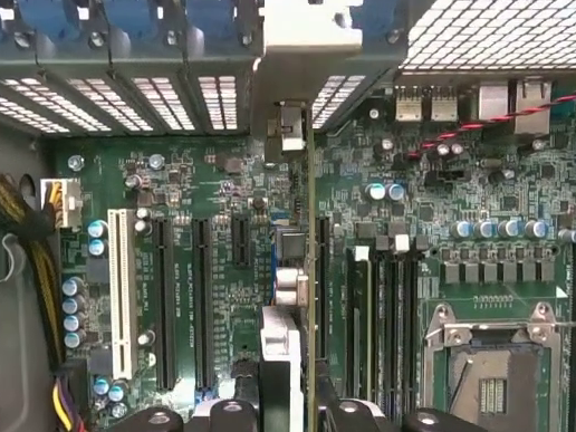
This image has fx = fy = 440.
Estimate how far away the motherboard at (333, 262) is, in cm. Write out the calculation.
Real size ~ 27.7 cm
Endpoints: (60, 246), (575, 278)
Apparent size = sqrt((575 - 60)**2 + (278 - 246)**2) = 516 px
Distance = focal length * real size / apparent size = 440 * 27.7 / 516 = 23.6 cm
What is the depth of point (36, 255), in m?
0.207
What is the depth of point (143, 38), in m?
0.117
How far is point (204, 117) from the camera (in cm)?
19.1
